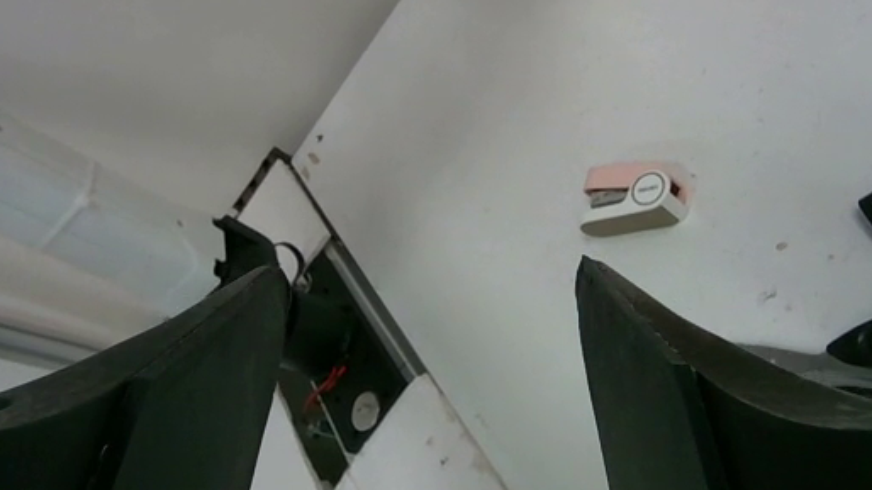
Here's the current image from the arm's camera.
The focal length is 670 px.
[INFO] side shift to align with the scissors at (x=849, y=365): 18.1 cm right.
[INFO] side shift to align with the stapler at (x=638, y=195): 11.2 cm right.
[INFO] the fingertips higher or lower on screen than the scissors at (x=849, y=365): Higher.
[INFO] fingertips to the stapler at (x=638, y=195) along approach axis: 16.4 cm.
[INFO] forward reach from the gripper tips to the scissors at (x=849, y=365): 4.8 cm.
